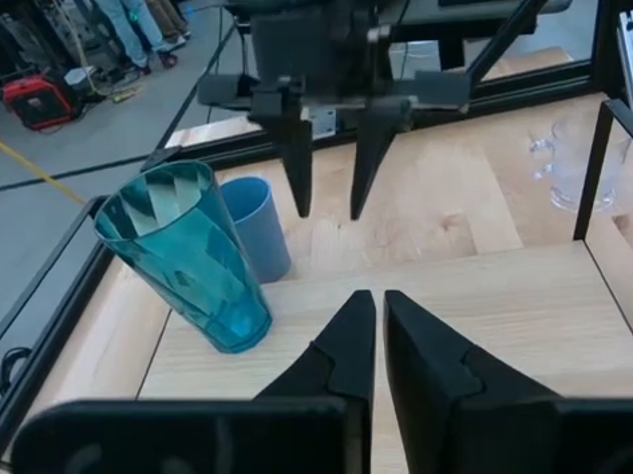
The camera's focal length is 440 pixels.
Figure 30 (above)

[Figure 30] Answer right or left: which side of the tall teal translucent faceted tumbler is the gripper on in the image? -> Right
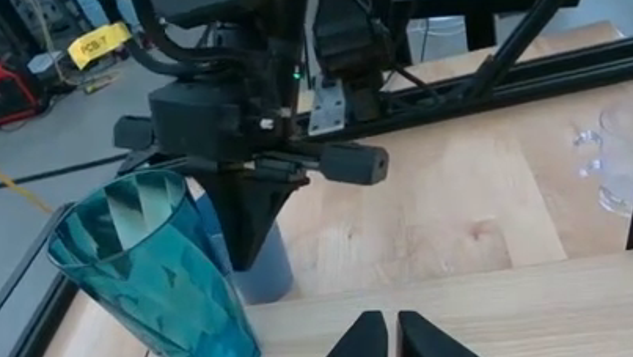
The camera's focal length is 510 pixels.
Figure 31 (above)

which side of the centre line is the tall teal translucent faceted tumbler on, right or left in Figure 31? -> Left
